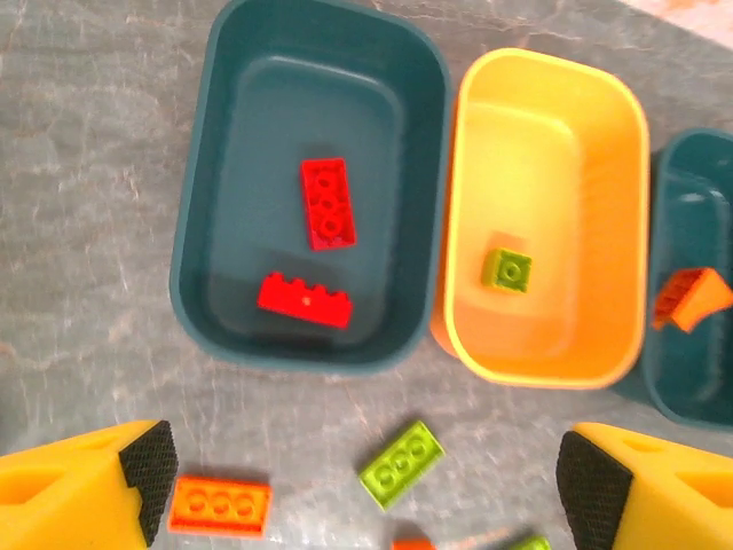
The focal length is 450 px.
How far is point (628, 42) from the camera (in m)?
0.440
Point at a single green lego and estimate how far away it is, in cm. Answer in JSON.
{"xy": [506, 272], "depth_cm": 36.4}
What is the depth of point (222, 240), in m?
0.327
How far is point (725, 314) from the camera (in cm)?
43.3
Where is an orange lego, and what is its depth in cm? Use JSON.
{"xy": [690, 298], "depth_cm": 39.2}
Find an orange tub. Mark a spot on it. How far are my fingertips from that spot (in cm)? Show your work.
Where the fingertips would meet: pixel (366, 442), depth ≈ 9.4 cm
Orange tub: pixel (538, 150), depth ≈ 40.0 cm
Forward = object depth − fingertip depth = 40.0 − 9.4 = 30.6 cm
Right of the fingertips ≈ 15.8 cm
Down from the fingertips ≈ -14.7 cm
Straight-line distance = √(forward² + right² + down²) = √(30.6² + 15.8² + (-14.7)²) = 37.4 cm
